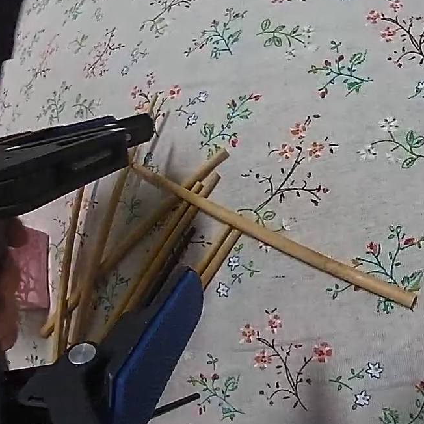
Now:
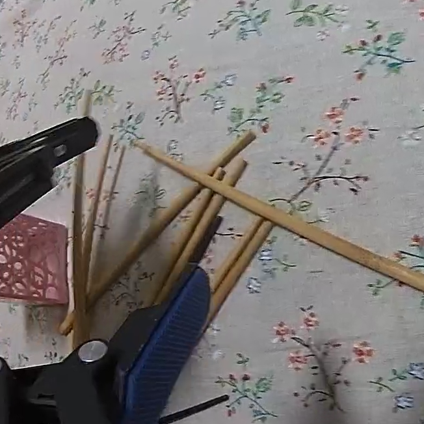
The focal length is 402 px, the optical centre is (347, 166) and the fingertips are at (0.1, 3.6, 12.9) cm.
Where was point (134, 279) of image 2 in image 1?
[112, 285]
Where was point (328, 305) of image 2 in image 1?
[291, 308]
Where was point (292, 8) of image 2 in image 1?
[262, 29]
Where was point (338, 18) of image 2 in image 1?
[304, 39]
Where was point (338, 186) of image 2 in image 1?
[300, 198]
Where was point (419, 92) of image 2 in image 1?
[377, 110]
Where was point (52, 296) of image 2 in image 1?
[33, 301]
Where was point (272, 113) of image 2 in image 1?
[240, 128]
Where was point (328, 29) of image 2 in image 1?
[295, 49]
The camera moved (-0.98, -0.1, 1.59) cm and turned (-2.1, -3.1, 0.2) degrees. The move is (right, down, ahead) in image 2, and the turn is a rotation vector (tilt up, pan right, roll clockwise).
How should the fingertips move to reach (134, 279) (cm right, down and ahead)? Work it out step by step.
In image 1: (112, 285)
Lens distortion: too large to triangulate
Depth by eye ≈ 24.1 cm
Right of the camera ≈ -14.6 cm
Down from the camera ≈ 7.9 cm
Offset = (right, down, depth) − fingertips = (-14.6, 7.9, 24.1) − (0.1, 3.6, 12.9) = (-14.7, 4.3, 11.2) cm
If I closed now, would that point be between the fingertips? no
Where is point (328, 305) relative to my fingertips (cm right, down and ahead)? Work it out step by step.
In image 1: (291, 308)
Lens distortion: too large to triangulate
Depth by eye ≈ 19.9 cm
Right of the camera ≈ -1.0 cm
Down from the camera ≈ 7.2 cm
Offset = (right, down, depth) − fingertips = (-1.0, 7.2, 19.9) − (0.1, 3.6, 12.9) = (-1.1, 3.6, 7.0) cm
If I closed now, would that point be between the fingertips? no
